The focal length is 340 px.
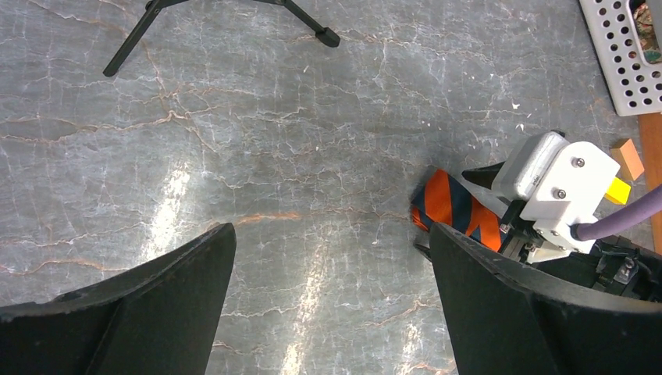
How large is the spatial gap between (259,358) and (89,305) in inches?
10.41

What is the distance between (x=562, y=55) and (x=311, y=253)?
37.9 centimetres

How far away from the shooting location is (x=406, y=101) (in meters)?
0.34

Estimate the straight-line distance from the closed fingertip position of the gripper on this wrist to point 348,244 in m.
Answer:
0.17

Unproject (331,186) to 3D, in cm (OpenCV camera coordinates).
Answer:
(-0.5, -0.2, 31.4)

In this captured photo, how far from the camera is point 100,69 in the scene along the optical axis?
25.4cm

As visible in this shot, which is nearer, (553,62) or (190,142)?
(190,142)

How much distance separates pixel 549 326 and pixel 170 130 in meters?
0.28

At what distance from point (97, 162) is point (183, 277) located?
0.21 metres

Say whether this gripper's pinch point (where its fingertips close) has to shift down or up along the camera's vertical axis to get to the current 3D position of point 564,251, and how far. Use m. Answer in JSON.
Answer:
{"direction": "down", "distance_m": 0.019}

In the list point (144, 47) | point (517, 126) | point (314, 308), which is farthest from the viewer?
point (517, 126)

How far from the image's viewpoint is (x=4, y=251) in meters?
0.24

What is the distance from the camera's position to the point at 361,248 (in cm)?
32.4

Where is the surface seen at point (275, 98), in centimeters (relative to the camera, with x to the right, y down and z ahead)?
(-5.4, -7.9, 29.6)

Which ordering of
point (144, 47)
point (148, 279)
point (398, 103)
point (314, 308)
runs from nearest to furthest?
point (148, 279), point (144, 47), point (314, 308), point (398, 103)

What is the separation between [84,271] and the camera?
25.3 centimetres

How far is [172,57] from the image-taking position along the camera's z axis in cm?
27.0

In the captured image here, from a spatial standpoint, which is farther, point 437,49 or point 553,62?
point 553,62

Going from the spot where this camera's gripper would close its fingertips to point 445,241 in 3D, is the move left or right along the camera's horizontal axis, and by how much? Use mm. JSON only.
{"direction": "right", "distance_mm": 43}

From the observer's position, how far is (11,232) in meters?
0.24

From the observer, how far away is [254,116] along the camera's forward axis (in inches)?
11.45

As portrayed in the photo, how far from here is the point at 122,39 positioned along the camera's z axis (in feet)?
0.85

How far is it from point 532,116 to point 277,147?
0.977ft

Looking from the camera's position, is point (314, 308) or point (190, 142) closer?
point (190, 142)

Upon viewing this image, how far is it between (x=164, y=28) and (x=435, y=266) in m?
0.27

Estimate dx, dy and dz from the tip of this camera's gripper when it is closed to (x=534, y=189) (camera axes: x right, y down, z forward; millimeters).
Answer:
(104, -18, 23)

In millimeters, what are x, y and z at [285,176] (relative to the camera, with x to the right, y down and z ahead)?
(-45, -10, 300)
